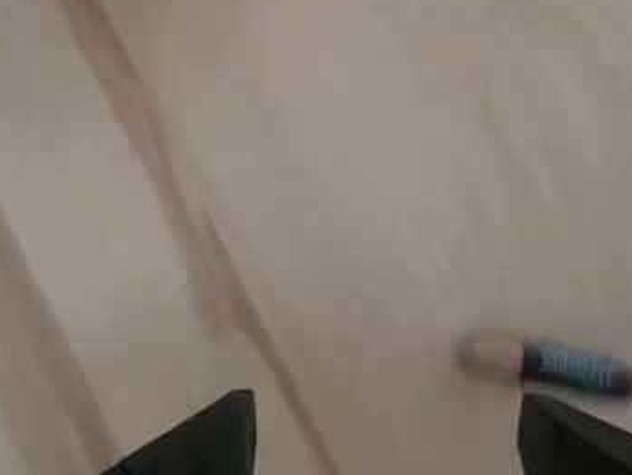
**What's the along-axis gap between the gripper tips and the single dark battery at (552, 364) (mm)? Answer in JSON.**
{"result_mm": 42}

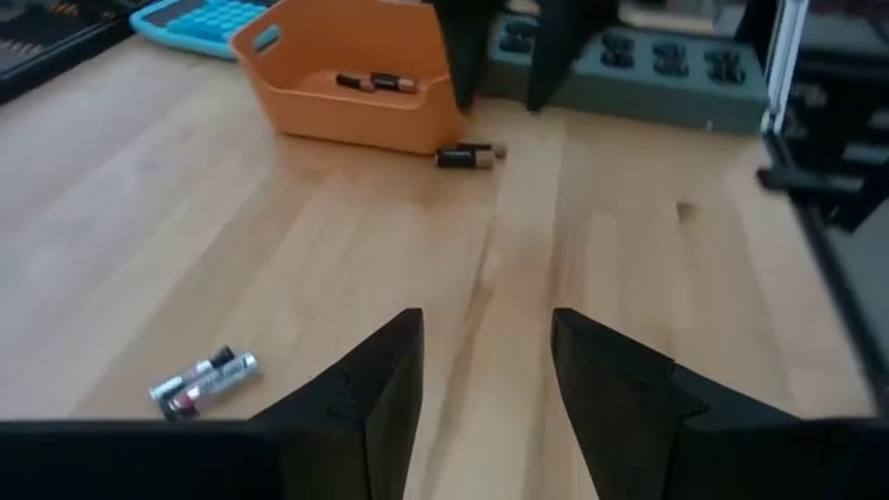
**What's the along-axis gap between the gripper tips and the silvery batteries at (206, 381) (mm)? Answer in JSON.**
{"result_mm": 100}

